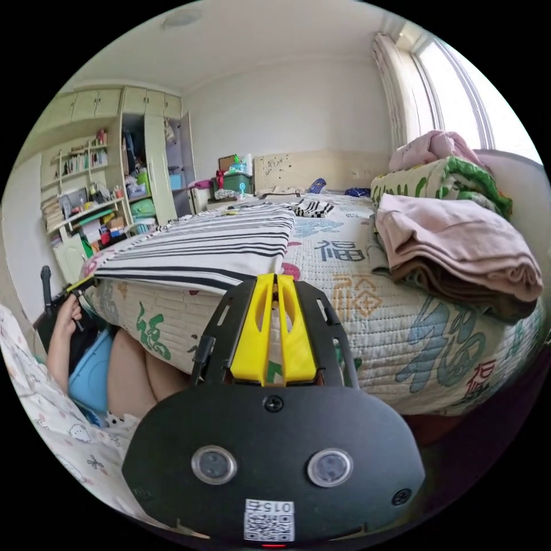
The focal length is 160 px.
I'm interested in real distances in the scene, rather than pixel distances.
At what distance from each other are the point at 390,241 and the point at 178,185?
5654mm

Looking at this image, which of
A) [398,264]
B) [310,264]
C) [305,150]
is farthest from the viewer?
[305,150]

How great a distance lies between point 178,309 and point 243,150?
491.3cm

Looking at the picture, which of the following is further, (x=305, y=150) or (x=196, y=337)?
(x=305, y=150)

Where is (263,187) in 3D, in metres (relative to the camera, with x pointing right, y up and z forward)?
(-0.211, 2.516, 3.959)

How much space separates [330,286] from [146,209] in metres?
4.828

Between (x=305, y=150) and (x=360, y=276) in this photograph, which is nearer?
(x=360, y=276)

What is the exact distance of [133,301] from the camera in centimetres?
53.2

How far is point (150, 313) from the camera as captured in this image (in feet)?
1.642

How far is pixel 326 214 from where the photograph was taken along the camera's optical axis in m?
1.048

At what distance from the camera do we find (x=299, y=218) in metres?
1.038

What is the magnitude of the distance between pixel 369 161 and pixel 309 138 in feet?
5.469

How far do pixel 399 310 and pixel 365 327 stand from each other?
0.346ft

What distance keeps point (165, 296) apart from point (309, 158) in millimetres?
4572

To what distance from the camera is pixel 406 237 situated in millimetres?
320

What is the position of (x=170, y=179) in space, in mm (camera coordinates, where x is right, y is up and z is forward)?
(-3025, 3019, 3709)

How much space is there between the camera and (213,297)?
44.4cm

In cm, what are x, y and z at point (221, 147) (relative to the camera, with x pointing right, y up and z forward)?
(-145.1, 388.8, 361.4)

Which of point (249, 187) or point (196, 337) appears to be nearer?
point (196, 337)

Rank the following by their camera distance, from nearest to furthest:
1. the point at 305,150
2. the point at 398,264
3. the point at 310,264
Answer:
the point at 398,264 < the point at 310,264 < the point at 305,150

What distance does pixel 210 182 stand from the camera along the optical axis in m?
3.750

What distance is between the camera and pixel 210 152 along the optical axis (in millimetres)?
3704

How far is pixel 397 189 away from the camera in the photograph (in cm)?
132.0
